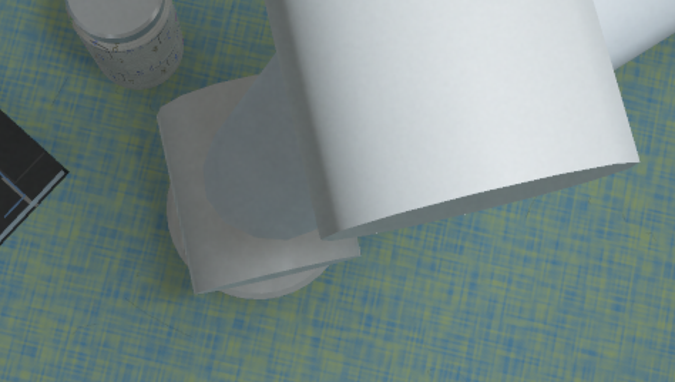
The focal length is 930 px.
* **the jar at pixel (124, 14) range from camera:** 22.1 inches
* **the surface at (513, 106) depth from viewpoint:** 9.6 inches
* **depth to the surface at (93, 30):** 22.0 inches
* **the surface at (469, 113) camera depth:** 9.6 inches
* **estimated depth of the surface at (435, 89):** 9.7 inches
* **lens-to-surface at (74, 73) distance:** 27.0 inches
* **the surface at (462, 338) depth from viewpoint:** 27.0 inches
